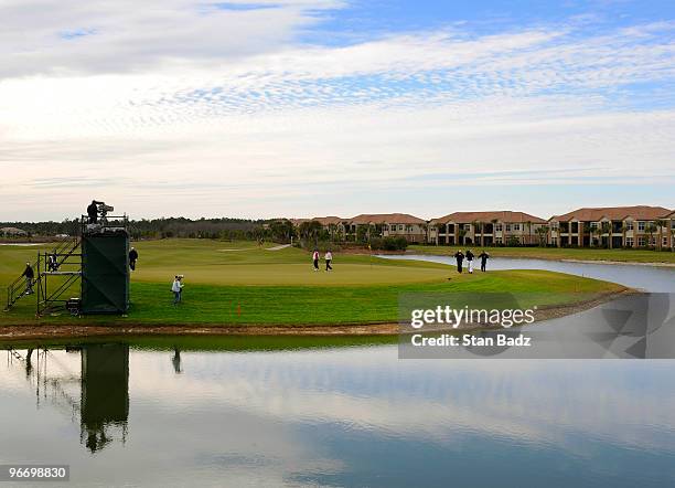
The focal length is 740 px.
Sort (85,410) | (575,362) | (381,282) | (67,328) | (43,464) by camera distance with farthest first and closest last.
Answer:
(381,282)
(67,328)
(575,362)
(85,410)
(43,464)

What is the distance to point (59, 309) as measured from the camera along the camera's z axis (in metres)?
44.7

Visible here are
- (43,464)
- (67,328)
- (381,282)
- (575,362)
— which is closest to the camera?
(43,464)

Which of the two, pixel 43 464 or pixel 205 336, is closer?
pixel 43 464

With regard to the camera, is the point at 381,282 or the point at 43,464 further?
the point at 381,282

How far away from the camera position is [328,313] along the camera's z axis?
4609cm

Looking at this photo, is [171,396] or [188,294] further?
[188,294]

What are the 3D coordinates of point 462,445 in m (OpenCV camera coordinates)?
(3.76, 6.05, 22.36)

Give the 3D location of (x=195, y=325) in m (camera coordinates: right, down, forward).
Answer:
(-8.29, 4.74, 43.53)

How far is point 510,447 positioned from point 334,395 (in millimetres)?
7762

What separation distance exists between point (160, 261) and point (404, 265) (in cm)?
2532

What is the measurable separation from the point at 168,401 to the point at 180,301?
20114mm

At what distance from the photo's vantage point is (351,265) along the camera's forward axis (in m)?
71.5

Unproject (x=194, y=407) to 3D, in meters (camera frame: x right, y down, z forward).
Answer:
(-5.04, 5.78, 26.27)

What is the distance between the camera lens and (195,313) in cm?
4541

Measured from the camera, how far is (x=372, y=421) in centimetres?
2467

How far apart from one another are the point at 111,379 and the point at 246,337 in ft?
38.6

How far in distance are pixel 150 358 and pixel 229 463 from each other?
1603 cm

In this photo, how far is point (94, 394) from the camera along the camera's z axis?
28.9 metres

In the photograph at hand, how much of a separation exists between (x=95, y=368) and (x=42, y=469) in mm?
13664

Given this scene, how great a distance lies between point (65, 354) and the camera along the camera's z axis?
36844 mm

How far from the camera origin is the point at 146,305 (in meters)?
46.4

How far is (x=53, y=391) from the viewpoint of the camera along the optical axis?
95.9 feet
